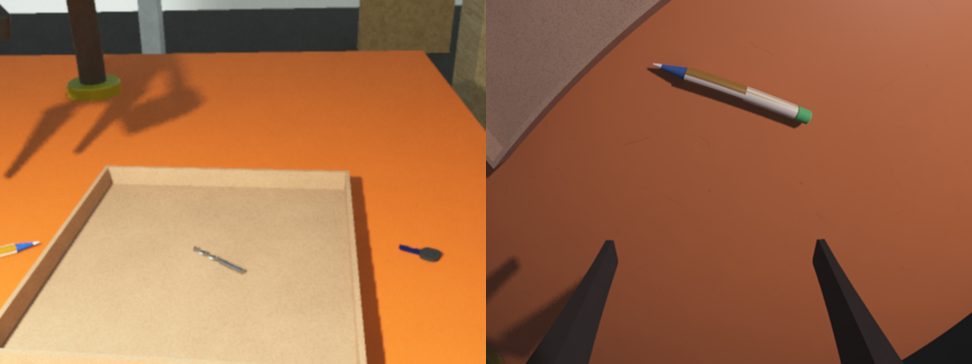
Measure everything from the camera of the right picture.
the pen at pixel (739, 92) depth value: 7.9 in
pixel (788, 290) vs pixel (562, 206) depth delta: 2.0 in
range to pixel (783, 353): 13.2 in
pixel (529, 104) camera range: 7.8 in
pixel (830, 162) z distance from camera: 9.3 in
pixel (869, 307) depth from viewpoint: 12.2 in
pixel (896, 305) distance from lens: 12.4 in
